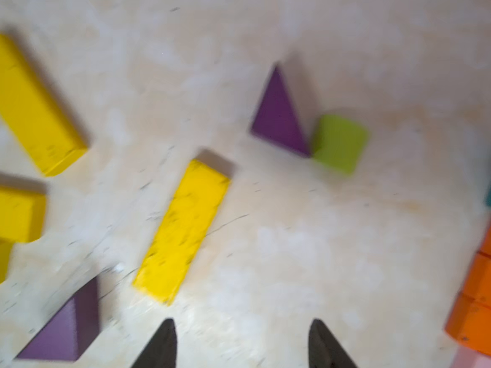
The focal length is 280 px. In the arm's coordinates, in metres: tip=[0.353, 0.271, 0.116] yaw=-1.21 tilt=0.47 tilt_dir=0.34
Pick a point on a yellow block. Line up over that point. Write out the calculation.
Yellow block: at (182, 230)
Going straight down, the gripper lands at: (233, 255)
Offset right in the picture ~ -0.035 m
Offset up in the picture ~ 0.020 m
Picture right, in the arm's axes = (cos(yaw), sin(yaw)) = (cos(-1.21), sin(-1.21)) = (0.353, -0.936)
Picture up, in the arm's axes = (-sin(yaw), cos(yaw)) = (0.936, 0.353)
Move = offset right * picture right + offset up * picture up = -0.035 * (0.353, -0.936) + 0.020 * (0.936, 0.353) = (0.006, 0.040) m
Goal = tip + move = (0.353, 0.271) + (0.006, 0.040) = (0.359, 0.311) m
Distance to move = sqrt(0.006**2 + 0.040**2) = 0.040 m
Lined up before moving (within 0.02 m)? 0.040 >= 0.02, so no
